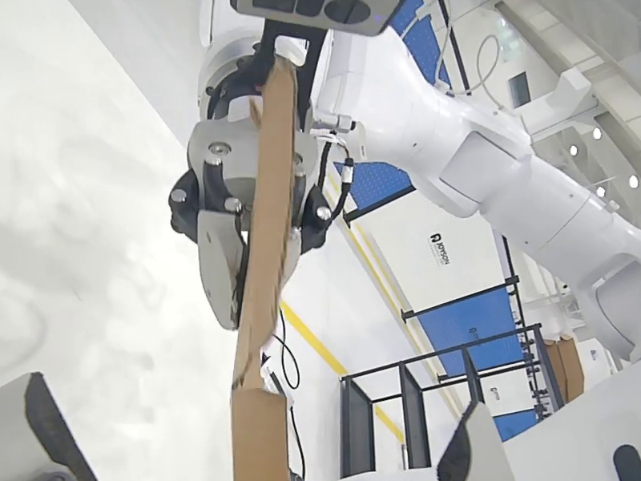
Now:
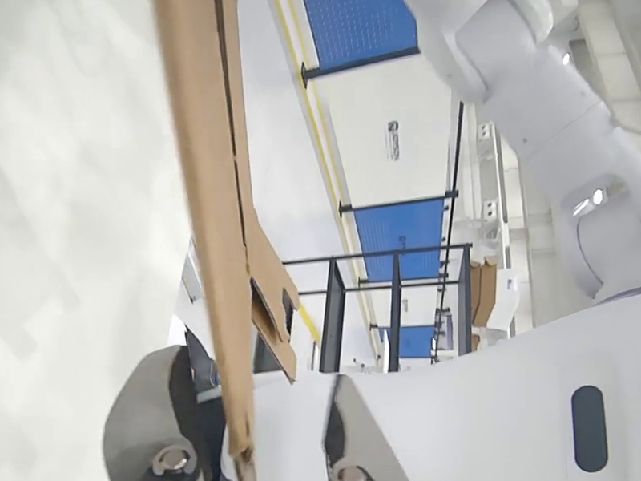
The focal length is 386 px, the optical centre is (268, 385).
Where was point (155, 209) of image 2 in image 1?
[230, 360]
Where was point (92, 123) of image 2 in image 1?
[182, 314]
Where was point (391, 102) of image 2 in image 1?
[428, 219]
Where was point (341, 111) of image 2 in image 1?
[385, 237]
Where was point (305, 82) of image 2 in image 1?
[348, 223]
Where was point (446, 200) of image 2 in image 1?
[509, 287]
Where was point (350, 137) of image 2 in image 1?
[398, 255]
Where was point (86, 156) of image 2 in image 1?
[180, 336]
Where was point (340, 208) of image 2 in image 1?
[403, 315]
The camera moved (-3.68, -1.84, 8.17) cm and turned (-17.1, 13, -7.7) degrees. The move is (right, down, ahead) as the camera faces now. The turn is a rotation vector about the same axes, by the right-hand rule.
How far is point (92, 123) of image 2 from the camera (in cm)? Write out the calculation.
In image 1: (182, 314)
Lens distortion: too large to triangulate
Depth by eye ≈ 32.3 cm
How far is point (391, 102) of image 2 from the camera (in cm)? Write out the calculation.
In image 1: (428, 219)
Lens distortion: too large to triangulate
Depth by eye ≈ 290.2 cm
